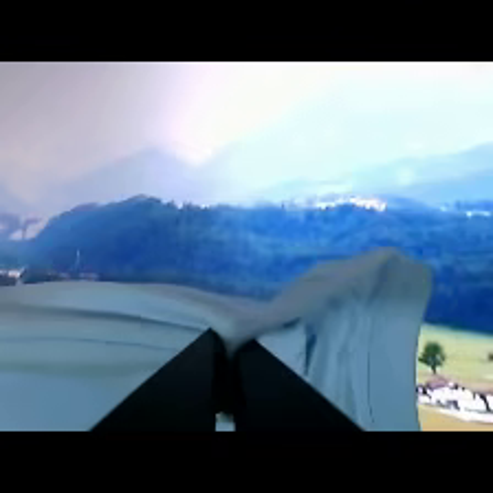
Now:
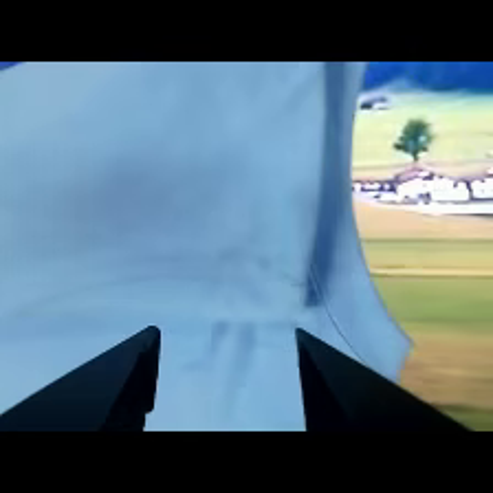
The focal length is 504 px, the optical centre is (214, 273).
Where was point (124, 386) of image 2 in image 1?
on the gripper
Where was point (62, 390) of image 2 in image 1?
on the gripper
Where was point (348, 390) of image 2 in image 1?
on the gripper
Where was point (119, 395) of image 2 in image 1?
on the gripper
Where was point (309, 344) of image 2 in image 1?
on the gripper
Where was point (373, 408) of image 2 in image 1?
on the gripper
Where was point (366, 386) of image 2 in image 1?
on the gripper
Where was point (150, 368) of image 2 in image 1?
on the gripper
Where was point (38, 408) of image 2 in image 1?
on the gripper
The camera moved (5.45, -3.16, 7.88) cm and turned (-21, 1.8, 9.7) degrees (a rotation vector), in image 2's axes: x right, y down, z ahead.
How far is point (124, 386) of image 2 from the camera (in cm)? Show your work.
In image 1: it moves with the camera, so can't triangulate
Estimated depth ≈ 12.5 cm
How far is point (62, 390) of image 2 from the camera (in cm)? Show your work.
In image 1: it moves with the camera, so can't triangulate
Estimated depth ≈ 11.3 cm
